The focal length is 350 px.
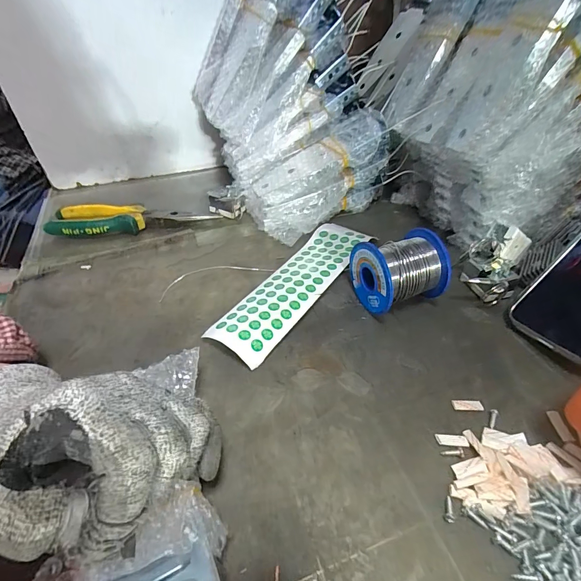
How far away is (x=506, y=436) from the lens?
0.225 meters

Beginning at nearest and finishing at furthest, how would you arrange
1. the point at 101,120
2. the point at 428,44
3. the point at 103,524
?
the point at 103,524 < the point at 428,44 < the point at 101,120

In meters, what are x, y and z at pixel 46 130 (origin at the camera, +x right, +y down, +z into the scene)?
(-0.320, -0.210, 0.454)

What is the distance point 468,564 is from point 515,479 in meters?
0.054

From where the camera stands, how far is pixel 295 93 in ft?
1.270

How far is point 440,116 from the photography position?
13.50 inches

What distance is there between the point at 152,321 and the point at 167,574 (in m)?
0.194

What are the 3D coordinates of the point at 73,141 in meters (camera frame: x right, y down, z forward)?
(-0.295, -0.202, 0.471)

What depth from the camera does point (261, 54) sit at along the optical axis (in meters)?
0.363

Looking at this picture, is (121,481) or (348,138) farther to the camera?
(348,138)

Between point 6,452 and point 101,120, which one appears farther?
point 101,120

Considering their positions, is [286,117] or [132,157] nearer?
[286,117]

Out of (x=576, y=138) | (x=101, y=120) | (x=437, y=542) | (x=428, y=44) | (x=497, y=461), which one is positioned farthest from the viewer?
(x=101, y=120)

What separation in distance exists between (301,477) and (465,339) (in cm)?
17.7

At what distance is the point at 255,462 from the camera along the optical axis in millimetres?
222

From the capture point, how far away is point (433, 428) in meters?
0.235

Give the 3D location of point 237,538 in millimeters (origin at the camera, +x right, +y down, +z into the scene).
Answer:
(-29, 138, 193)

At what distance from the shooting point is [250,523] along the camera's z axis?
0.198 metres

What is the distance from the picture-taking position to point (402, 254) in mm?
296

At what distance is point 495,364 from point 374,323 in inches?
3.84

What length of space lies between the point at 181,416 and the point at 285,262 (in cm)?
21.2

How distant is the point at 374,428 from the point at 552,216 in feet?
0.955

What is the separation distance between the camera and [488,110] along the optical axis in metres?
0.283
